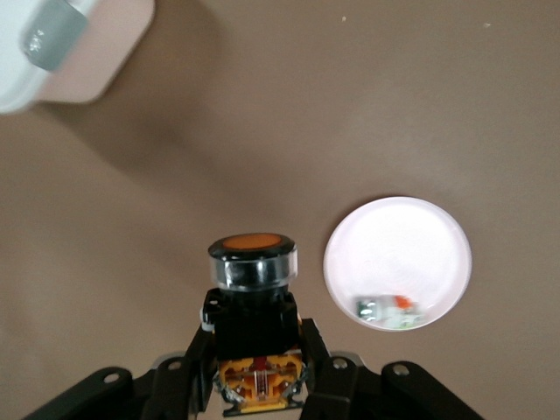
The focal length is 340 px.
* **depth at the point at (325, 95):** 43.8 centimeters
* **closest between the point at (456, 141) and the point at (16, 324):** The point at (456, 141)
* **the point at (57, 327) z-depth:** 55.8 centimeters
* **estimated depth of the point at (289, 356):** 13.1 centimeters
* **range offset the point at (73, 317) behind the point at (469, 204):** 11.4 centimeters
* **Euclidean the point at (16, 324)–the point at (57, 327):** 7.7 centimeters
